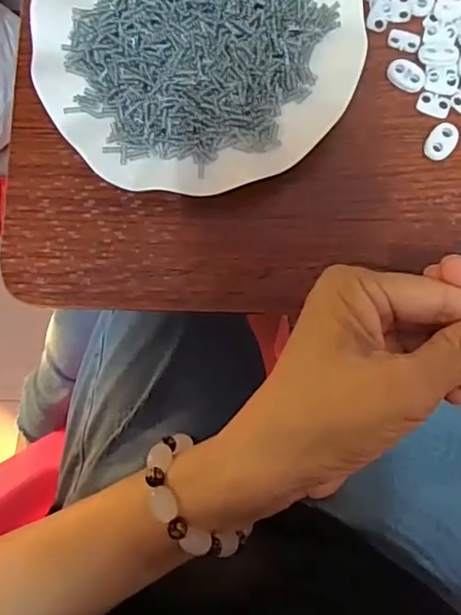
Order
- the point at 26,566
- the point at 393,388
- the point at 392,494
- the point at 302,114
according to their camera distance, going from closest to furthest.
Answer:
1. the point at 393,388
2. the point at 26,566
3. the point at 302,114
4. the point at 392,494

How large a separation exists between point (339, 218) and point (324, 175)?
0.027m

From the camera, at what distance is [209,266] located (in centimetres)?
31.5

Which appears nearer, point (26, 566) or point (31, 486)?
point (26, 566)

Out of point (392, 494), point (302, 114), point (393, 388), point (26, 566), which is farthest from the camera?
point (392, 494)

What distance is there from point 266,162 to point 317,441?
0.160 m

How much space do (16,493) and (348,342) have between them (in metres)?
0.344

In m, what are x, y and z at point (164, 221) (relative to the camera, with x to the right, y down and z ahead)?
(-0.039, -0.051, 0.317)

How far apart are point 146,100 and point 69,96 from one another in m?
0.044

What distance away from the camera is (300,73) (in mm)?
302

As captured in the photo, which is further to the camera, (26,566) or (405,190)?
(405,190)

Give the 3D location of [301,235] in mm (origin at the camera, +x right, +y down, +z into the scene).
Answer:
(40, -42, 310)

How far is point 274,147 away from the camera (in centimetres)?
29.8

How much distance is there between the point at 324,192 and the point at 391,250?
0.166ft

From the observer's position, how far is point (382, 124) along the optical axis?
12.34 inches

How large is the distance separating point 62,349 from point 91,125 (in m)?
0.355

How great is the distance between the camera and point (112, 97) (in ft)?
0.992

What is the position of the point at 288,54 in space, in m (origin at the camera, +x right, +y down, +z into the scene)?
(0.033, -0.145, 0.302)

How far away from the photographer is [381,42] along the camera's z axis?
12.41 inches

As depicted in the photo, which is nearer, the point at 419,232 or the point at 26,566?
the point at 26,566

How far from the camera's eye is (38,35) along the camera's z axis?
301mm

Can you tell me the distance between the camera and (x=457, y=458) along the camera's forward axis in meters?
0.417

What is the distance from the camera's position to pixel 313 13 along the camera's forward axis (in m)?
0.301
